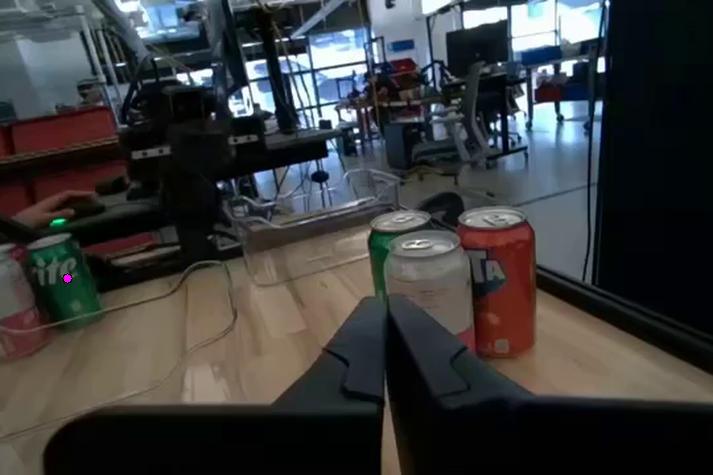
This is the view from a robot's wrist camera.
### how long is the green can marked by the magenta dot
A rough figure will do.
12 centimetres

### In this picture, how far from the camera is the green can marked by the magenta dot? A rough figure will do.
56 centimetres

